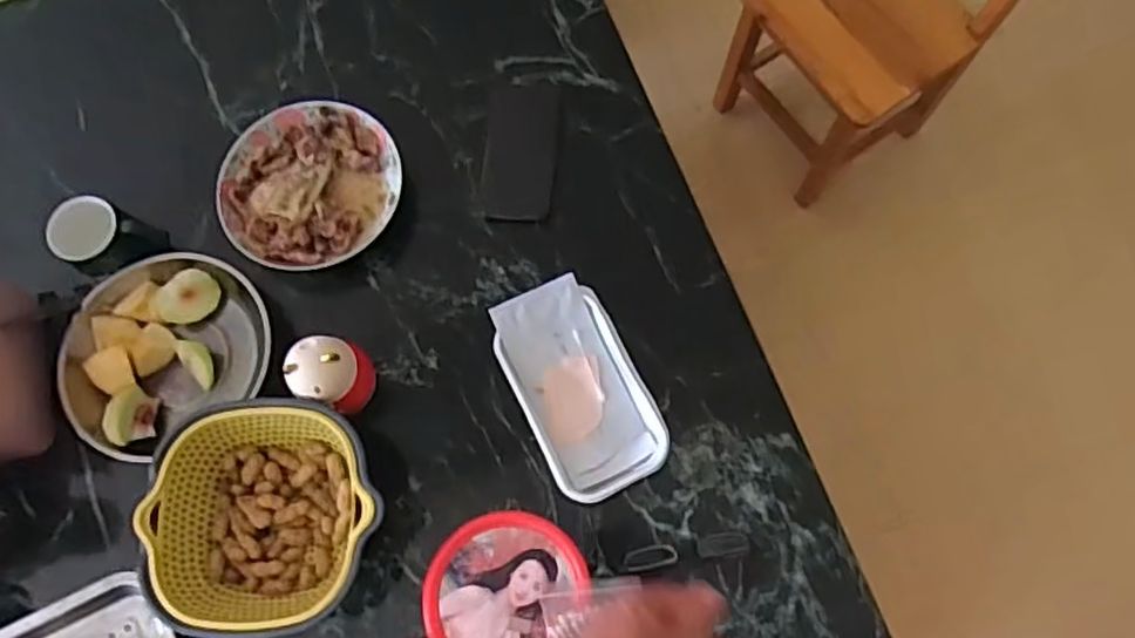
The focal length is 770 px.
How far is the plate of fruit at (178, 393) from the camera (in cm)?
79.1
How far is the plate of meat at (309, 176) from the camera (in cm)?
83.2
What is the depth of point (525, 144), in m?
0.850
